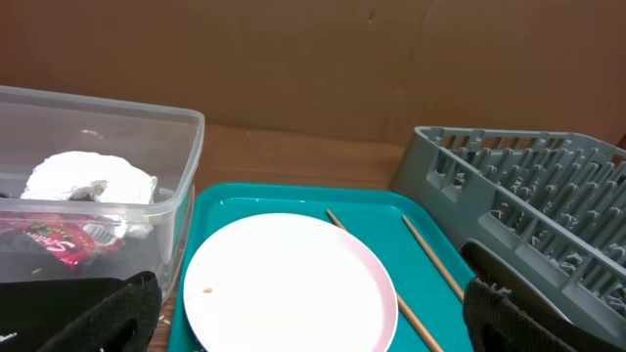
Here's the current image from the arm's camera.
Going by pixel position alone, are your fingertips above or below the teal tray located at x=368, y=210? below
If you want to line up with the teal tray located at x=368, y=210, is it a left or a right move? right
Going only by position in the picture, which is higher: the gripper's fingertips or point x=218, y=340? the gripper's fingertips
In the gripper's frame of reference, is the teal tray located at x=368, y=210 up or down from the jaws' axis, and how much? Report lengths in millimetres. 162 millimetres down
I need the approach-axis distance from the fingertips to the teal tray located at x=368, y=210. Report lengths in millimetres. approximately 302 millimetres
